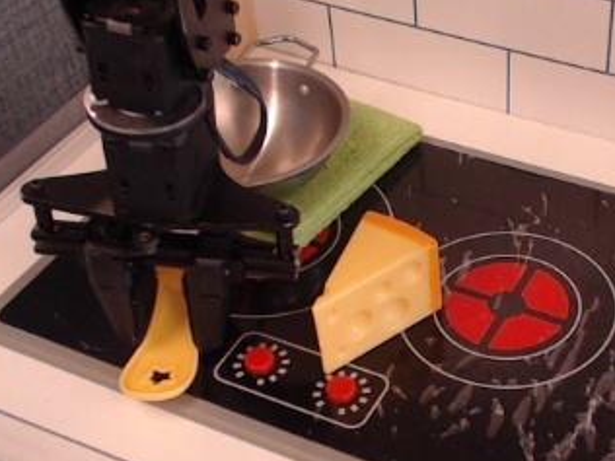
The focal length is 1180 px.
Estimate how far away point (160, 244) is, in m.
0.45
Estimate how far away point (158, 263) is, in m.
0.46
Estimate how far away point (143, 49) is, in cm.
38.5
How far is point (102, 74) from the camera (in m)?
0.40
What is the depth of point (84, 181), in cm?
44.7
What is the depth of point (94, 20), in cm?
38.2
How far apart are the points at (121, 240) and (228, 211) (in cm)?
4.5
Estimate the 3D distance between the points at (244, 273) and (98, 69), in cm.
9.8
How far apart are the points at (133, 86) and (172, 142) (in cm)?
2.4
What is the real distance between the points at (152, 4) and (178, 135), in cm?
4.3
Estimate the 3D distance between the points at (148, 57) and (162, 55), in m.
0.005
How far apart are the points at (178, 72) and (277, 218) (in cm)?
6.8
